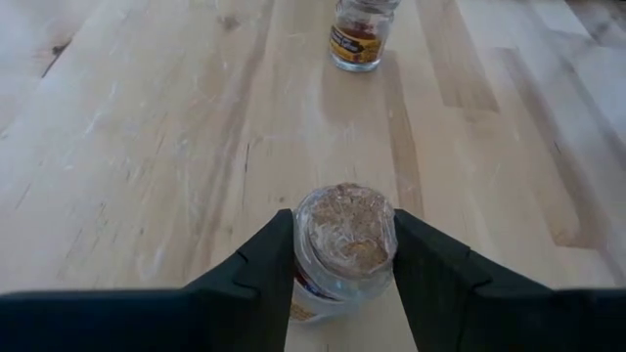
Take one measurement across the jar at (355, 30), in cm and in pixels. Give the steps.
Physical size ≈ 3.8 cm
Edges: (333, 25), (387, 38)
Apparent size = √((387 - 333)² + (38 - 25)²) = 56 px
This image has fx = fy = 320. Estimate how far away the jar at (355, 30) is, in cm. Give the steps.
Distance = focal length · physical size / apparent size = 320 · 3.8 / 56 = 21.7 cm
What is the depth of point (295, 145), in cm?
19.0
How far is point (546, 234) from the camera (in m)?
0.177
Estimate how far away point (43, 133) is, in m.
0.174
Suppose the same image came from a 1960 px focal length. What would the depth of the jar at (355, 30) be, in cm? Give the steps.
Distance = focal length · physical size / apparent size = 1960 · 3.8 / 56 = 133.0 cm
